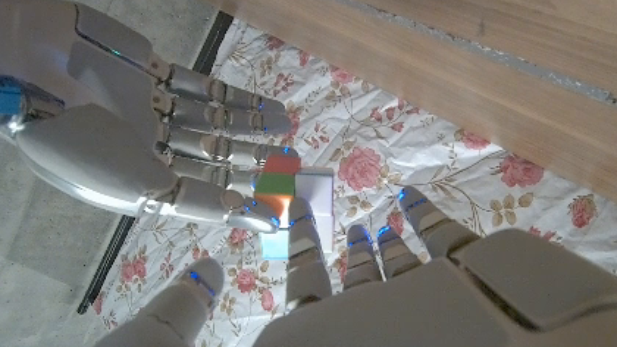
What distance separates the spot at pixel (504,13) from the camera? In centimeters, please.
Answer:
Roughly 23.7 centimeters
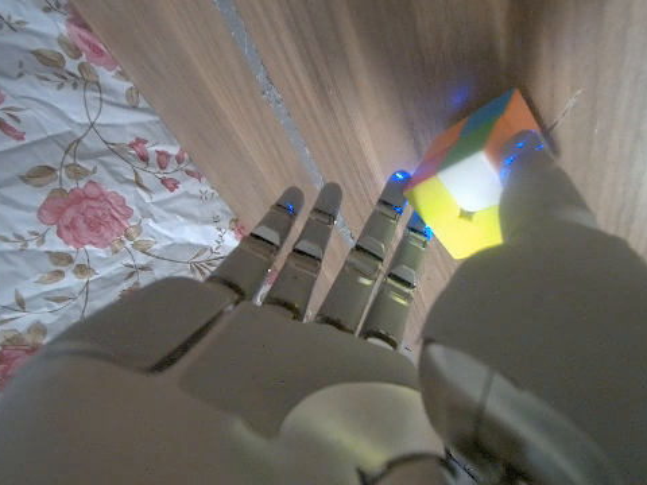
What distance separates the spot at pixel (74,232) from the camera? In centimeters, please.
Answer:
Roughly 40.3 centimeters
